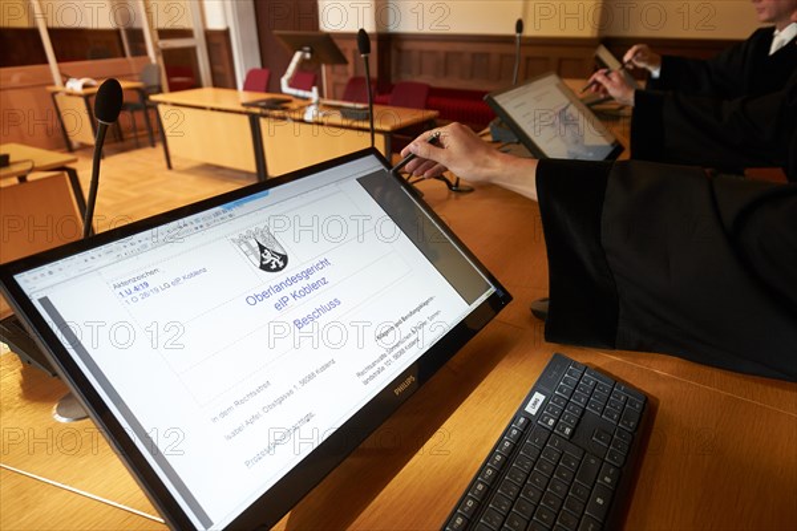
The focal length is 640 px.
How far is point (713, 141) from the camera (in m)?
1.77
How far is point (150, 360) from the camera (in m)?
0.79
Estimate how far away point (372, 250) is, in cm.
100.7
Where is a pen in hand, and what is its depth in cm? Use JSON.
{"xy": [412, 155], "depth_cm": 117.6}
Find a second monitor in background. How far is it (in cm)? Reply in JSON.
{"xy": [554, 121], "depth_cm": 174.1}
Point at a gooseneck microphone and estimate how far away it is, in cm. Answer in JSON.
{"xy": [104, 120], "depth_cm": 92.9}
